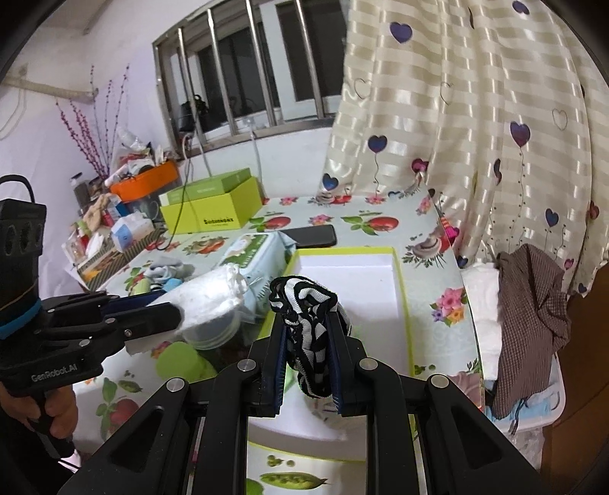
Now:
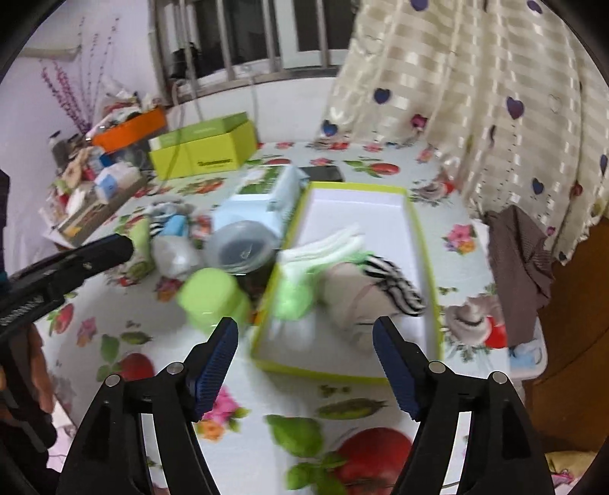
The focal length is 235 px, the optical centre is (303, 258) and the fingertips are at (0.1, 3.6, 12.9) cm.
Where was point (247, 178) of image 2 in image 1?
[232, 248]
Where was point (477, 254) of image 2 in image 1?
[464, 324]
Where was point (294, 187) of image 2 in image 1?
[276, 256]
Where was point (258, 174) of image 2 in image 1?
[241, 245]
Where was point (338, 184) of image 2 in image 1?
[323, 250]
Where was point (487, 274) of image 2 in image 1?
[472, 347]
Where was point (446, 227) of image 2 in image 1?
[436, 291]
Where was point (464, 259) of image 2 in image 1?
[450, 330]
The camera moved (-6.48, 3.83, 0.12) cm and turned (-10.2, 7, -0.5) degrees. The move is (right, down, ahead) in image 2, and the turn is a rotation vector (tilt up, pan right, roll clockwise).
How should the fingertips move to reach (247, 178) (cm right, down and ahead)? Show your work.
Match in image 1: (232, 248)
Lens distortion: small
With the camera's turn undone = (232, 248) rotated by (10.2, -7, 0.5) degrees = (197, 203)
Shift in x = 197 − 247 = -50 px
Pixels from centre = 197 − 303 = -106 px
Depth = (focal length × move right − pixels from centre × move ahead) / shift = (235 × (-6.48) − (-106) × 0.12) / (-50) = (-1522.8 − (-12.72)) / (-50) = -1510.08 / (-50) = 30.2 cm
Right of the camera ≈ -7.7 cm
Down from the camera ≈ -11.1 cm
Offset = (right, down, depth) − fingertips = (-7.7, -11.1, 30.2) − (0.1, 3.6, 12.9) = (-7.8, -14.7, 17.3) cm
Between the fingers? no
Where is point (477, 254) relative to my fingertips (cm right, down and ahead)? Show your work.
Match in image 1: (464, 324)
Lens distortion: too large to triangulate
Depth by eye ≈ 22.9 cm
Right of the camera ≈ 21.1 cm
Down from the camera ≈ -0.5 cm
Offset = (right, down, depth) − fingertips = (21.1, -0.5, 22.9) − (0.1, 3.6, 12.9) = (21.0, -4.1, 10.0) cm
Between the fingers? no
